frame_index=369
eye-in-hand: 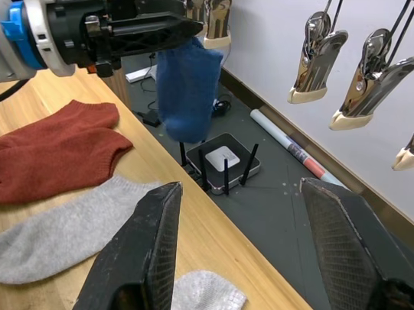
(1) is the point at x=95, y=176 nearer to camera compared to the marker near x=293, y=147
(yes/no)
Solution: Yes
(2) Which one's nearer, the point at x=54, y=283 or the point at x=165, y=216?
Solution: the point at x=165, y=216
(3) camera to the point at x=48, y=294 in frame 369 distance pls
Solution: 29.1 centimetres, roughly.
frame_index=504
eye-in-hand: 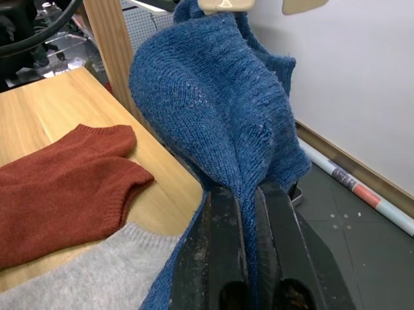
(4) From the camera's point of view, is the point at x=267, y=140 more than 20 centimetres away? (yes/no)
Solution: No
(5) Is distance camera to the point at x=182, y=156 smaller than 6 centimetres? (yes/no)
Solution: No
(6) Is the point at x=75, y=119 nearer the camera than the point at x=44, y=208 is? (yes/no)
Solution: No
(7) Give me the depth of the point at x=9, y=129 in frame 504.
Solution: Looks like 41.4 centimetres.
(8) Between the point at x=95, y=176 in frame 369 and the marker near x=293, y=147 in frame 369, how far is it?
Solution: About 98.3 centimetres.
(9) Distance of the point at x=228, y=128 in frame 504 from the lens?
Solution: Roughly 10.5 centimetres.
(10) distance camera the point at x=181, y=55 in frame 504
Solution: Roughly 11.4 centimetres from the viewpoint.
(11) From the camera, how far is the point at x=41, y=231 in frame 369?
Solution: The camera is 33.4 centimetres from the point at x=41, y=231 in frame 369.
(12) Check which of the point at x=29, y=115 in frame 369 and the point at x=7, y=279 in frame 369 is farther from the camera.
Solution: That would be the point at x=29, y=115 in frame 369.
